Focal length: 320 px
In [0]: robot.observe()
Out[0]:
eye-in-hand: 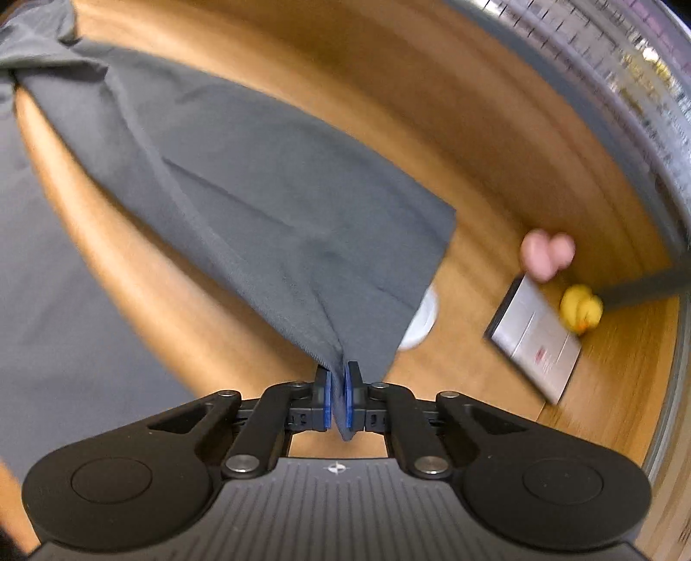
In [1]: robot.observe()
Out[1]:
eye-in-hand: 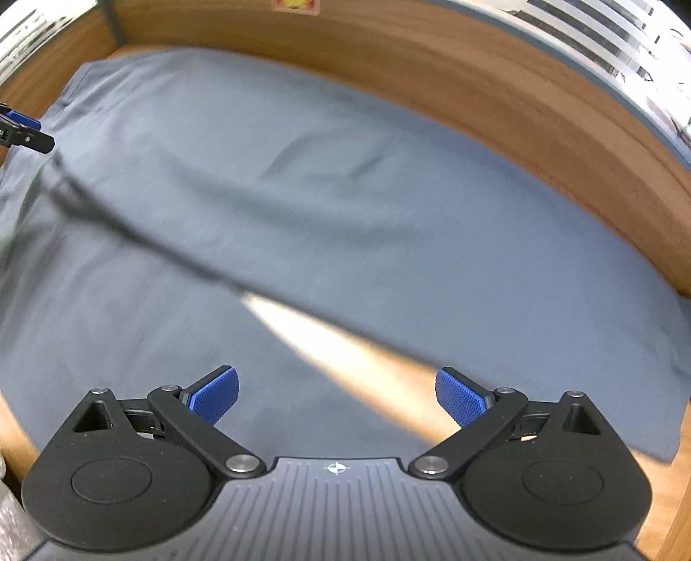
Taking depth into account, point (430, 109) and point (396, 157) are 2.7in apart.
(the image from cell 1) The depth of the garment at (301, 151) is 9.1in.
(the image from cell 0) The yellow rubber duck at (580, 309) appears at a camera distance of 9.3in.
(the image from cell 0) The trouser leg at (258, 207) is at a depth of 8.4in.
